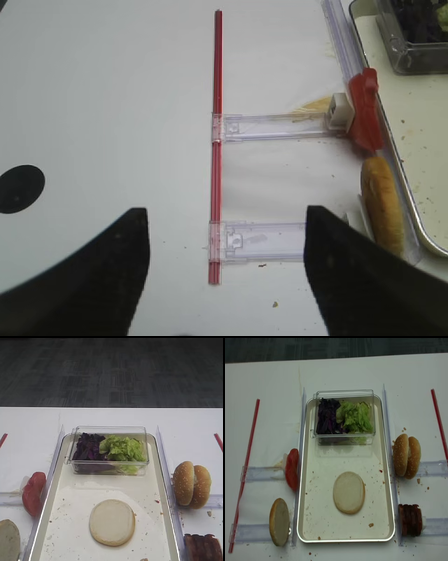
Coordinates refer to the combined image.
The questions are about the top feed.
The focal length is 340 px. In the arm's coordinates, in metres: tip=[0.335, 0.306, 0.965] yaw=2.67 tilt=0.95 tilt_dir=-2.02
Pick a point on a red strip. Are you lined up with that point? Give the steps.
Red strip: at (215, 168)
Where the gripper would land if lowered vertically: (233, 317)
Offset right in the picture: about -0.016 m
Offset up in the picture: about 0.149 m
Picture right, in the arm's axes = (cos(yaw), sin(yaw)) = (cos(2.67), sin(2.67)) = (-0.891, 0.454)
Picture up, in the arm's axes = (-sin(yaw), cos(yaw)) = (-0.454, -0.891)
Move = offset right * picture right + offset up * picture up = -0.016 * (-0.891, 0.454) + 0.149 * (-0.454, -0.891) = (-0.053, -0.140) m
New position = tip + move = (0.335, 0.306) + (-0.053, -0.140) = (0.282, 0.166) m
Length of the move = sqrt((-0.053)^2 + (-0.140)^2) = 0.150 m
Lined up (within 0.02 m)? 0.150 >= 0.02, so no
